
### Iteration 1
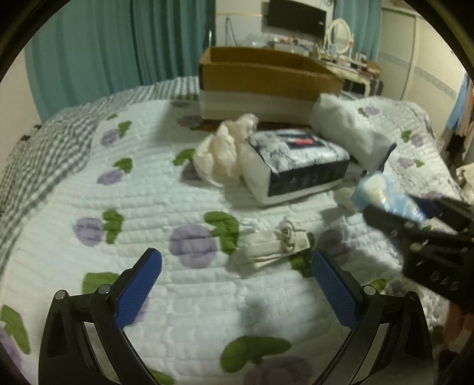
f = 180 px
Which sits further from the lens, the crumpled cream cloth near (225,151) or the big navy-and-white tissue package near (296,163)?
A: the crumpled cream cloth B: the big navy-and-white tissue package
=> A

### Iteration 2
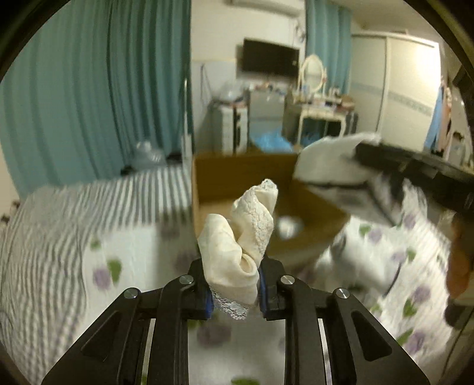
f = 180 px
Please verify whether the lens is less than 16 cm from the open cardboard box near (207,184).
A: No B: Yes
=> A
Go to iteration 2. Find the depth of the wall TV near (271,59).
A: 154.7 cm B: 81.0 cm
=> A
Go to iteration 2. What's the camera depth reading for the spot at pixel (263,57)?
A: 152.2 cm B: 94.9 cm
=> A
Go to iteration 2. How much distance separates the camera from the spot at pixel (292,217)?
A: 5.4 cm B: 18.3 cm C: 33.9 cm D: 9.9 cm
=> C
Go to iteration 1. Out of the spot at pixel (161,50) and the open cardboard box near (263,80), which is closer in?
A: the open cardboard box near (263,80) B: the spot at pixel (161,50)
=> A
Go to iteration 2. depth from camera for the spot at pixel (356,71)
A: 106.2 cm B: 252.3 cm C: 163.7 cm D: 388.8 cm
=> C
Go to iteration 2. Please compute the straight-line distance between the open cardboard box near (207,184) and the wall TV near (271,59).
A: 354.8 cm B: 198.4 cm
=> B
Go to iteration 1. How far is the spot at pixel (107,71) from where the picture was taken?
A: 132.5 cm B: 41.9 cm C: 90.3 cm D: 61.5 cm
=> C
